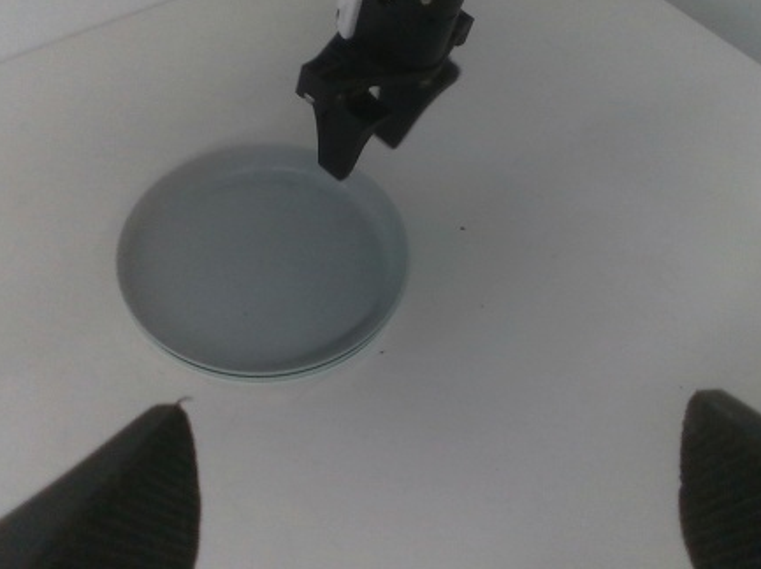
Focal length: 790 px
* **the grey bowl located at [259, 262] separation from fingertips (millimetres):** 436
